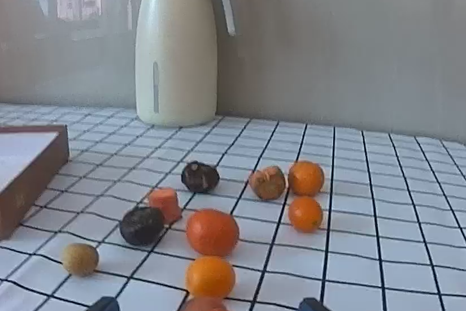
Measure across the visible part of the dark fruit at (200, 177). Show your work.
True span ≈ 4.0 cm
Edges: (182, 171), (217, 184)
Apparent span = √((217 − 182)² + (184 − 171)²) = 37 px
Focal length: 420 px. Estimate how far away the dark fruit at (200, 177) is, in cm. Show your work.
Distance from the camera = focal length × true span / apparent span = 420 × 4.0 / 37 = 45.4 cm
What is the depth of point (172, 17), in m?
0.58
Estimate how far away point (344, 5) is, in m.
0.61
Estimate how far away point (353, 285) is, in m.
0.30
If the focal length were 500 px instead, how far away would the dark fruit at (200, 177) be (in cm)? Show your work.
Distance from the camera = focal length × true span / apparent span = 500 × 4.0 / 37 = 54.1 cm
